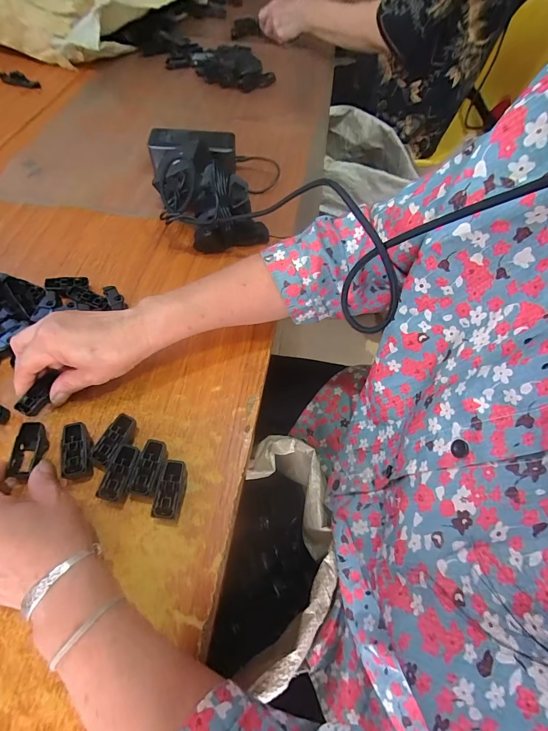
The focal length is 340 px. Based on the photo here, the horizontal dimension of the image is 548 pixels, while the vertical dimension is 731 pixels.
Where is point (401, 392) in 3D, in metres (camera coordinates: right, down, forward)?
(0.118, 0.025, 0.311)

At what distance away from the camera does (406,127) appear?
0.903m

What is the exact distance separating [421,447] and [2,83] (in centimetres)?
103.3

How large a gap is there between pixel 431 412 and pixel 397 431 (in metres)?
0.074

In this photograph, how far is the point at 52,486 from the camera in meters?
0.286

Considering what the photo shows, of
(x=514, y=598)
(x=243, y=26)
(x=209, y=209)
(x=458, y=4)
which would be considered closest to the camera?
(x=514, y=598)

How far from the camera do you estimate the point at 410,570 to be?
0.231 m

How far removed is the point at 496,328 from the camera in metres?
0.223

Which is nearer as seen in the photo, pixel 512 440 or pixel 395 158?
pixel 512 440

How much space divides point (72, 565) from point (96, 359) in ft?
0.532

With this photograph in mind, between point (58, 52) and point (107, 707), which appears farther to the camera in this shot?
point (58, 52)

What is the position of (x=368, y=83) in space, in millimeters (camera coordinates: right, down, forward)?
(258, -770, 921)

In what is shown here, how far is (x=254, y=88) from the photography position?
29.20 inches

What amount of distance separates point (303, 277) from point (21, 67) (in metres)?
0.862

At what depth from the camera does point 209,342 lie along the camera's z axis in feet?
1.313

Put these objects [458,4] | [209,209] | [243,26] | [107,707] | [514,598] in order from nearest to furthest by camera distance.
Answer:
1. [514,598]
2. [107,707]
3. [209,209]
4. [458,4]
5. [243,26]

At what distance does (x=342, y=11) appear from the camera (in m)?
0.798

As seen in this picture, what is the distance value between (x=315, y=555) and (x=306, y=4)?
1.240 meters

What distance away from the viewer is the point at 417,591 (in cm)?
22.3

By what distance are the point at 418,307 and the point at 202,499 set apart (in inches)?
10.04

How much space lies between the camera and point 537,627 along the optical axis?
0.153 m

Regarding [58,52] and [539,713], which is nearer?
[539,713]

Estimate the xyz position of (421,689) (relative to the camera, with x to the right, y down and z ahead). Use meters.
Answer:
(0.080, 0.176, 0.183)
